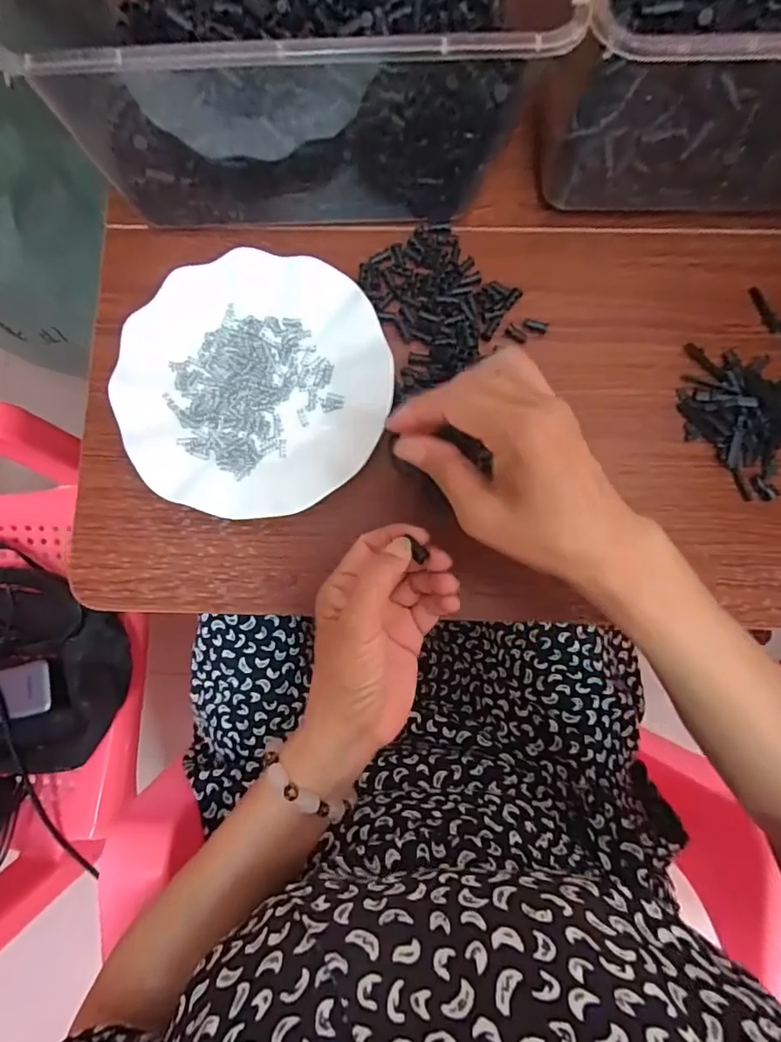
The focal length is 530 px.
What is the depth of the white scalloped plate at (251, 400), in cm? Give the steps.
Opposite edges: (108, 383), (395, 383)
Physical span ~ 20.1 cm
Apparent span = 395 - 108 = 287 px
Depth = focal length * physical span / apparent span = 530 * 20.1 / 287 = 37.1 cm
